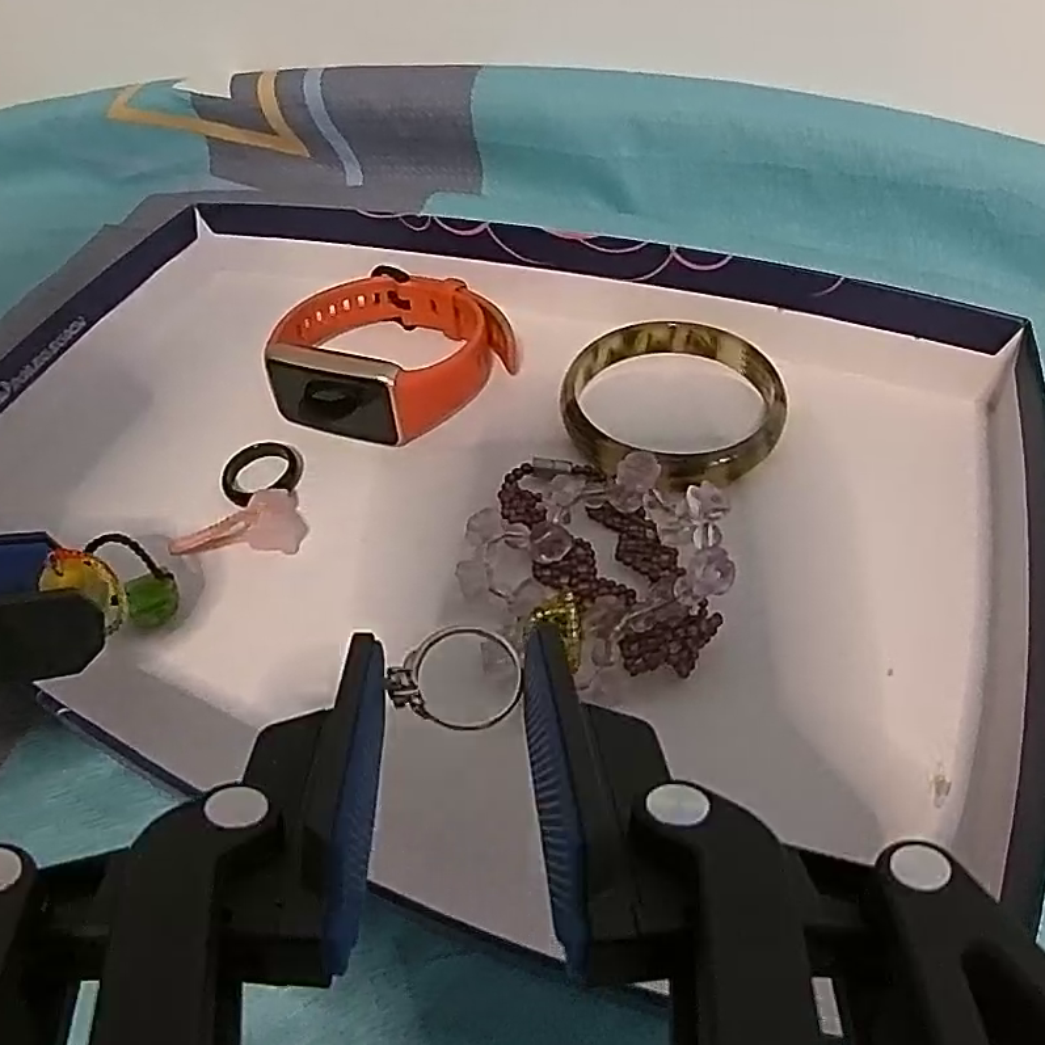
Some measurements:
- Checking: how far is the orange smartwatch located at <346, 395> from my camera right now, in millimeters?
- Roughly 217 mm
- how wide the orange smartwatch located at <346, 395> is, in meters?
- Roughly 0.070 m
